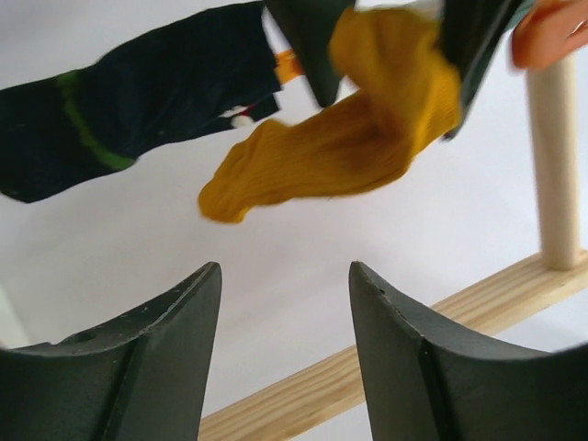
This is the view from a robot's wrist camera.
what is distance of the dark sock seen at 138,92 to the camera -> about 10.6 in
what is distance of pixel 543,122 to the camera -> about 10.3 in
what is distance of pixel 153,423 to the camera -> about 3.0 in
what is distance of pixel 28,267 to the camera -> about 18.0 in
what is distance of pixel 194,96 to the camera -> about 10.6 in
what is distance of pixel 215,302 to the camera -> about 5.4 in
